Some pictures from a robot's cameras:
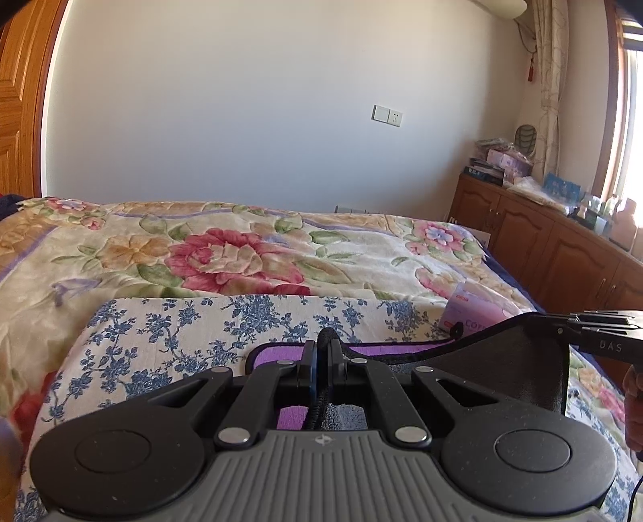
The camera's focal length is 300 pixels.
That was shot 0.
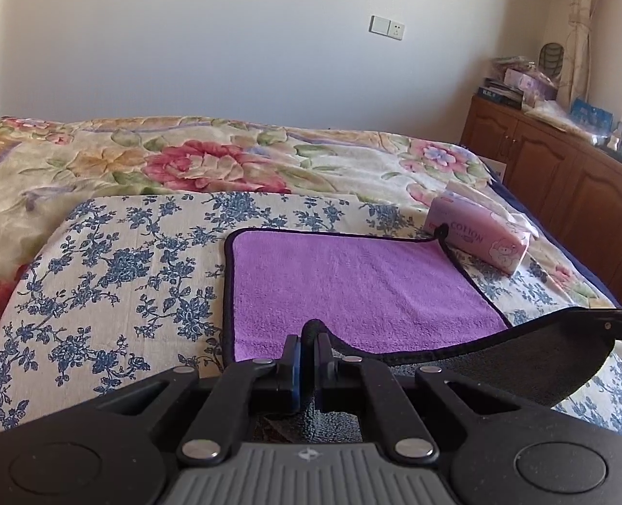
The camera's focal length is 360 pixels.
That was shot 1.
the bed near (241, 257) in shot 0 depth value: 0.57 meters
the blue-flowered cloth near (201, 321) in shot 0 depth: 0.35 meters
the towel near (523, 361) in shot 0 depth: 0.20 meters
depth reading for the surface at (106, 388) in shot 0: 0.22 meters
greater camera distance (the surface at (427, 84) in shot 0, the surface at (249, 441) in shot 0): The surface at (427, 84) in shot 0
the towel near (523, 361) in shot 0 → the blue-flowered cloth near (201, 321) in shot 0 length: 0.35 meters
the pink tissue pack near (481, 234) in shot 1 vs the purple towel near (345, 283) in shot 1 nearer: The purple towel
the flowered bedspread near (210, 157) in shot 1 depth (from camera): 0.68 meters
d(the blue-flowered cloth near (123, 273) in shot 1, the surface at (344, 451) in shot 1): 0.32 meters
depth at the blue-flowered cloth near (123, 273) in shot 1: 0.32 meters
